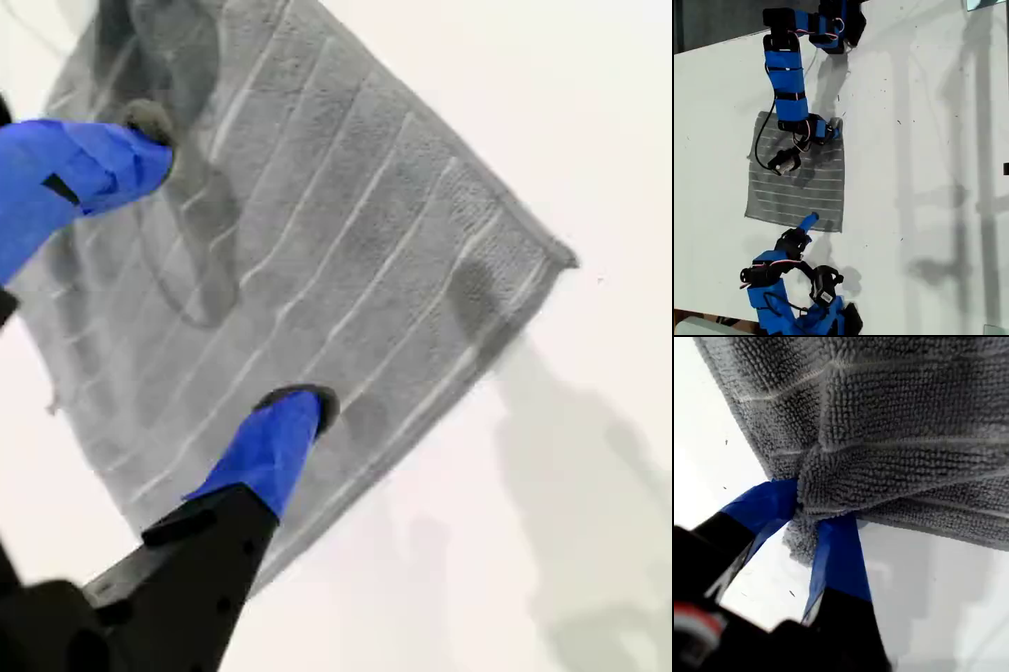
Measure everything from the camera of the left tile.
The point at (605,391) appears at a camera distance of 8 in.
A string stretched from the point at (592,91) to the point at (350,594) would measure 9 in.
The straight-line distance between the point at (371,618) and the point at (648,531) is 5 in.
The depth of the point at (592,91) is 8 in.
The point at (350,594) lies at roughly 11 in from the camera.
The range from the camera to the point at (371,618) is 11 in.
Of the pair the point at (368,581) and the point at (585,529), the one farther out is the point at (368,581).
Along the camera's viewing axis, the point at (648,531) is 8 in out.
